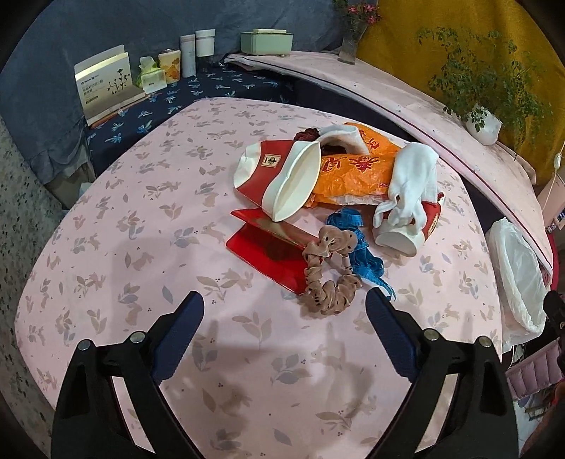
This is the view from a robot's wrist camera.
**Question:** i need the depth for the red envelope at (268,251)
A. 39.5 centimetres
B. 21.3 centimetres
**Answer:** B

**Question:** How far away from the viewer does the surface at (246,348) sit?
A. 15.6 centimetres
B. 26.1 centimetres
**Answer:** A

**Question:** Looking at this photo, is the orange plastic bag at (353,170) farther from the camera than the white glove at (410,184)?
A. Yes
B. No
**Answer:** A

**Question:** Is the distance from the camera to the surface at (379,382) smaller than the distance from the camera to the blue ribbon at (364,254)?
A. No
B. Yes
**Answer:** B

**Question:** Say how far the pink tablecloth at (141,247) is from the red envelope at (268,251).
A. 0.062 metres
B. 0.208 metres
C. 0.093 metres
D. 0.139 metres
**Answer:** D

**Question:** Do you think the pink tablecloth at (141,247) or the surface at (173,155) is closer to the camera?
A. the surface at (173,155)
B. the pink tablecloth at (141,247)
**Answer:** B

